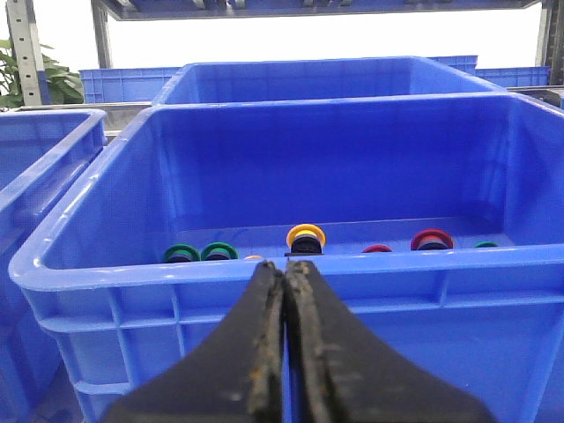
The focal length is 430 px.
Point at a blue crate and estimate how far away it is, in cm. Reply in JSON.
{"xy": [259, 81], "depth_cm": 79.5}
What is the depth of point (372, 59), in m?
0.790
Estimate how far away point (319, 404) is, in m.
0.066
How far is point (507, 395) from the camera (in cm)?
26.0
